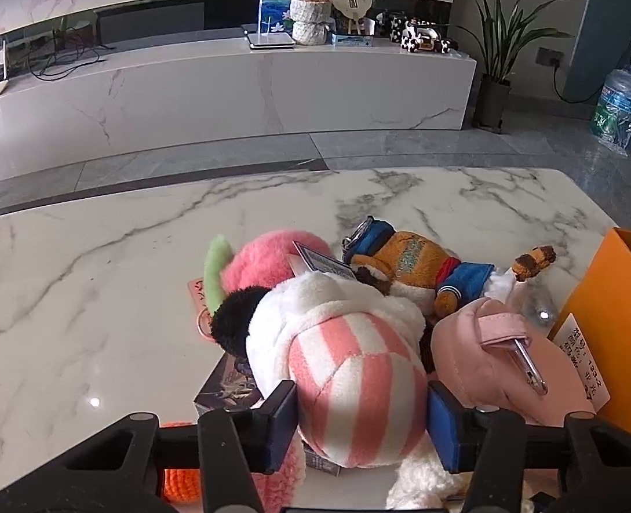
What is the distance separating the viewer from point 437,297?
25.4cm

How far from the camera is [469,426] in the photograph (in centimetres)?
9.7

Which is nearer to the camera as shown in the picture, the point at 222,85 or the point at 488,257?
the point at 488,257

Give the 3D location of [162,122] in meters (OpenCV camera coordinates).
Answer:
(-0.506, -0.440, 1.311)

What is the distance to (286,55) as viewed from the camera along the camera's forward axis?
4.171 ft

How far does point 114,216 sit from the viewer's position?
1.272ft

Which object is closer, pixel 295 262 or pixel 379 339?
pixel 379 339

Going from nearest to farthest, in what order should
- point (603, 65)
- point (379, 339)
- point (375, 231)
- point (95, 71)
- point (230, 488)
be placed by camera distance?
point (230, 488)
point (379, 339)
point (375, 231)
point (95, 71)
point (603, 65)

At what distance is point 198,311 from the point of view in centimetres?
30.3

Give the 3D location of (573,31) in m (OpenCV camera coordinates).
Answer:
(1.228, -1.155, 1.649)

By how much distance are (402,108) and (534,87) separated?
901mm

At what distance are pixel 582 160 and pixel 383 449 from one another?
185.1cm

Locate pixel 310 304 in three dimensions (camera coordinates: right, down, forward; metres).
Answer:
(-0.002, 0.017, 0.153)

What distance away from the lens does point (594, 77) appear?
5.999 feet

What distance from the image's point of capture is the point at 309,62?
130.3 centimetres

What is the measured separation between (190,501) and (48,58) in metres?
1.621

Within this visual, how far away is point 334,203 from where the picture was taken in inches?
16.36

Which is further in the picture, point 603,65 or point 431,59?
point 603,65

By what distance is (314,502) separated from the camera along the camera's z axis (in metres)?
0.201

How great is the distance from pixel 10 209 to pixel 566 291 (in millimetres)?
1436

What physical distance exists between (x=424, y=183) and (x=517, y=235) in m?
0.117

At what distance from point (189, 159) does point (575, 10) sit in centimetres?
188.3

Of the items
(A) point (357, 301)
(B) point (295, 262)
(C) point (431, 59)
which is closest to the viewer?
(A) point (357, 301)
